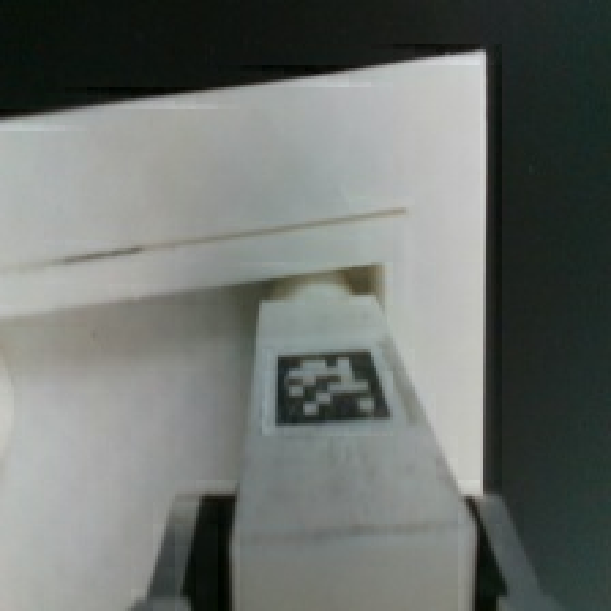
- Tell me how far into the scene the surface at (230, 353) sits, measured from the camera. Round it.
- 14 centimetres
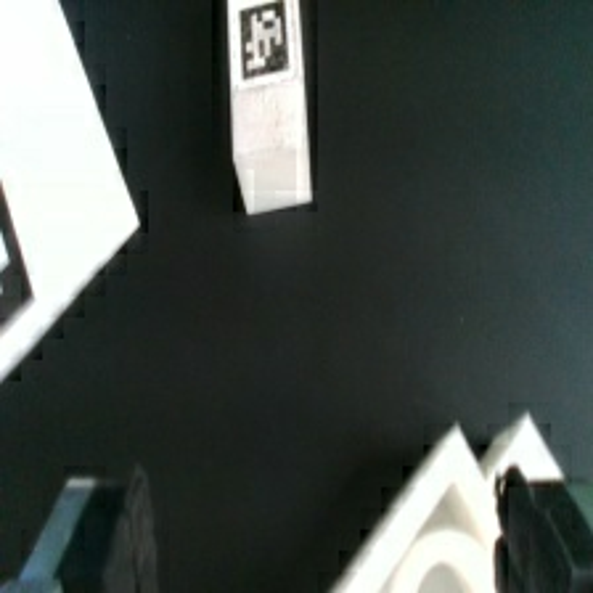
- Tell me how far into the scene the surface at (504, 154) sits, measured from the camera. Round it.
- 19 centimetres
